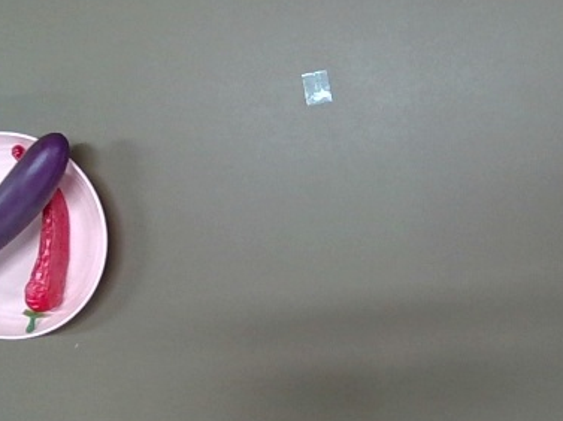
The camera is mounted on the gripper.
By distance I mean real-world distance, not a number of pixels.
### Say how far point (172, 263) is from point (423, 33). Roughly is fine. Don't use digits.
thirty-two centimetres

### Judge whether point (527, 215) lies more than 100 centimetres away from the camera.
no

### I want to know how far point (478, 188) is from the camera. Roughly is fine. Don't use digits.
fifty-three centimetres

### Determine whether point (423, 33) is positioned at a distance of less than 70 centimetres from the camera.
yes

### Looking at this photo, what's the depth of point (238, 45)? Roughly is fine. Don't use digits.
fifty-six centimetres

